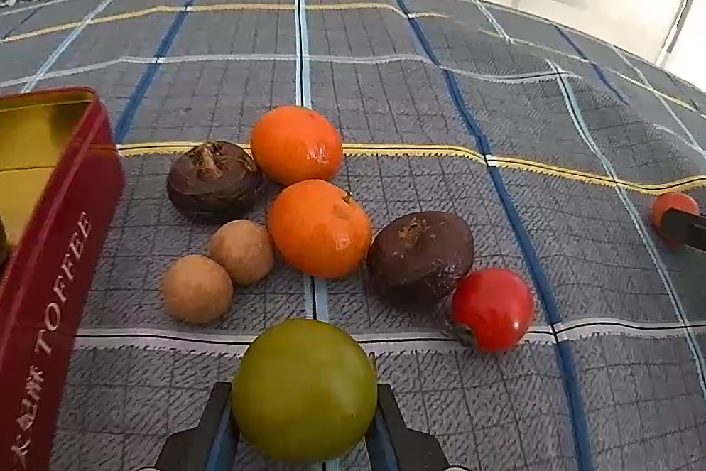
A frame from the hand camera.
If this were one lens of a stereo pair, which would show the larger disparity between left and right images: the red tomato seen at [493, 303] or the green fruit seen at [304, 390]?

the green fruit

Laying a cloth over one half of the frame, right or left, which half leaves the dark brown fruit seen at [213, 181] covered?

left

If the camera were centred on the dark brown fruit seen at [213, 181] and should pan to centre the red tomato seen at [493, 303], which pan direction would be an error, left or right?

left

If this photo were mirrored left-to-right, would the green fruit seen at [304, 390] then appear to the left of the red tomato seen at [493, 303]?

no

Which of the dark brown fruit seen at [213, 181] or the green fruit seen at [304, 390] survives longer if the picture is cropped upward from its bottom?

the dark brown fruit

